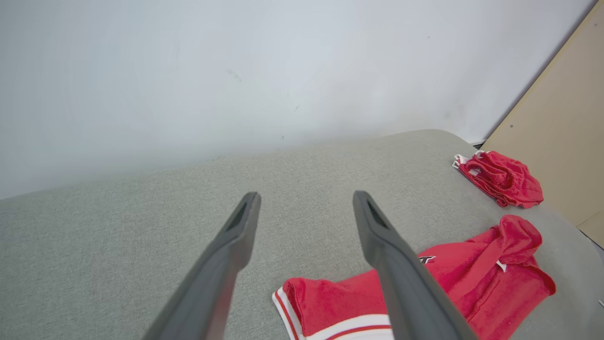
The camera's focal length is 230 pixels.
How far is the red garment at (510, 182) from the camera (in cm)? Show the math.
True size ≈ 15.9 cm
Edge pixels: (475, 153), (535, 204)
Size in pixels = √((535 − 475)² + (204 − 153)²) = 79 px
Distance = focal length × true size ÷ size in pixels = 230 × 15.9 ÷ 79 = 46.3 cm
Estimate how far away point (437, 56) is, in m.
0.714
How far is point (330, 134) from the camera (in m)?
0.742
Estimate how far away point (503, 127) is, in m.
1.251
